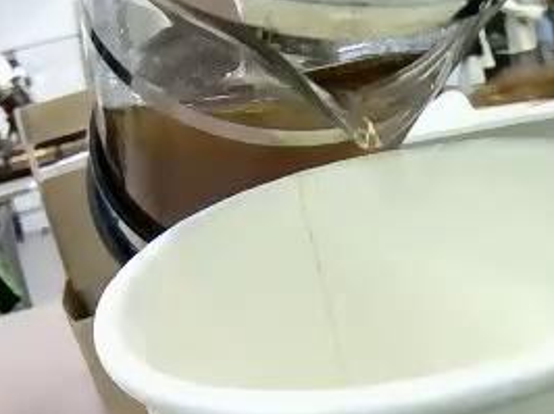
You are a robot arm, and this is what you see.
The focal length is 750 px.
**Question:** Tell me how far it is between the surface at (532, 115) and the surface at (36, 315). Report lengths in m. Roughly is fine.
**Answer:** 1.25 meters

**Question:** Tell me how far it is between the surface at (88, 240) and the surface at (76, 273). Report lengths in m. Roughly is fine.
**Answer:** 0.03 meters

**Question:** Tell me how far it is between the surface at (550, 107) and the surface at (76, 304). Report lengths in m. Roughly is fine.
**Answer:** 1.45 meters

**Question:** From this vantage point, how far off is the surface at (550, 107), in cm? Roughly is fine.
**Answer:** 173 centimeters

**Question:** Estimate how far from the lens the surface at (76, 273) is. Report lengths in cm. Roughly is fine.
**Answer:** 53 centimeters

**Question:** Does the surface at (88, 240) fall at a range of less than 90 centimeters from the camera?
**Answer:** yes

